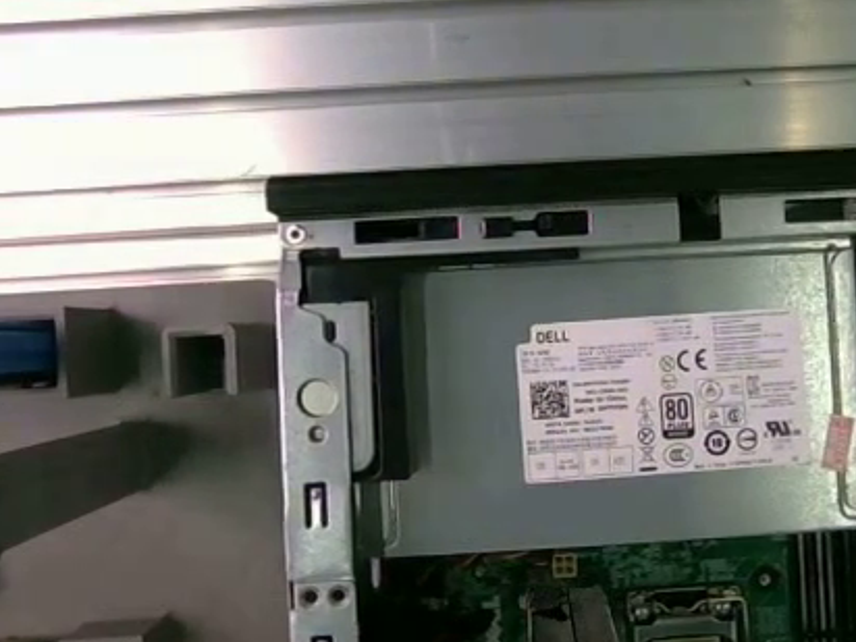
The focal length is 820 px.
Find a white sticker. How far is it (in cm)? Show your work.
Position in the image: (701, 391)
Edges: (519, 405), (803, 385)
Size in pixels = √((803 - 519)² + (405 - 385)²) = 285 px
Real size ≈ 7.7 cm
Depth = focal length × real size / size in pixels = 820 × 7.7 / 285 = 22.2 cm
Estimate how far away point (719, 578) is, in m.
0.358
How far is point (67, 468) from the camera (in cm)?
29.7
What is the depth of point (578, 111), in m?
0.385
